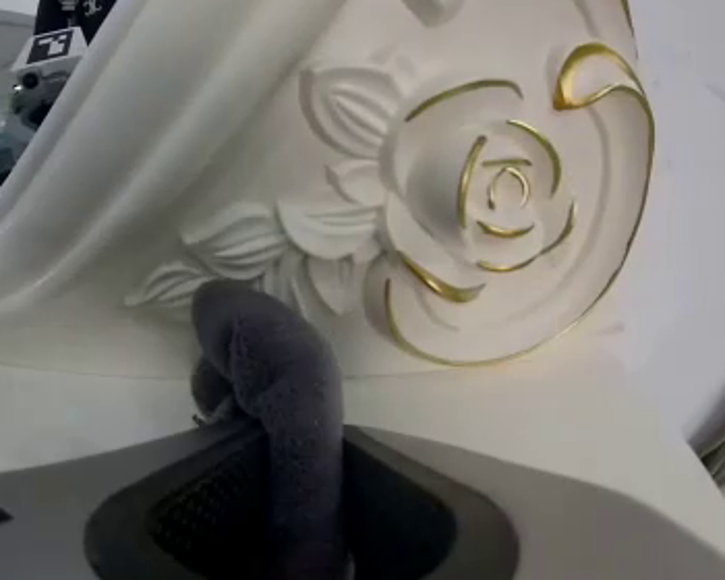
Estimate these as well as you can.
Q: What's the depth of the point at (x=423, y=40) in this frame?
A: 7.6cm
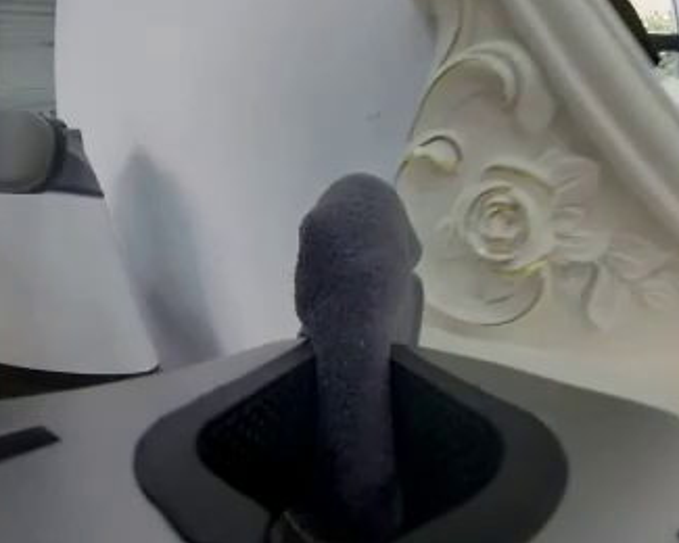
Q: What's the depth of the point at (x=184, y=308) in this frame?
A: 64.3cm
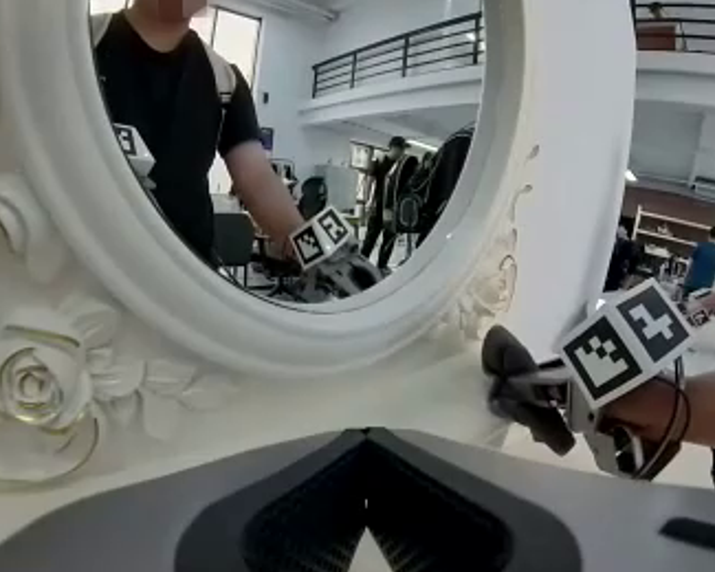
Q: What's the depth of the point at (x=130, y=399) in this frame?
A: 19.4cm
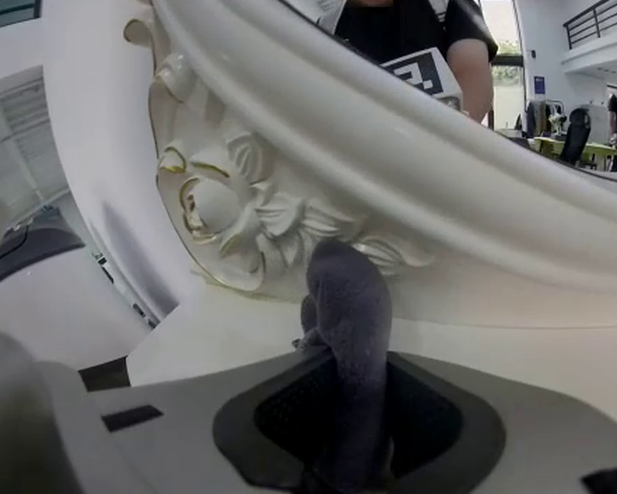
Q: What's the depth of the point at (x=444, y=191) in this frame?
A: 6.2cm
